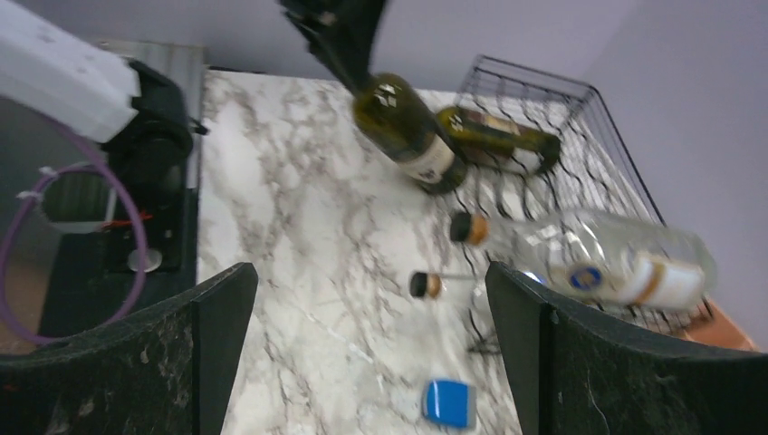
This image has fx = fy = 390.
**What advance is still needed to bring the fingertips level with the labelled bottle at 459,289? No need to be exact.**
Roughly 17 centimeters.

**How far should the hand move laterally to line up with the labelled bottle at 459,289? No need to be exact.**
Right by 10 centimeters.

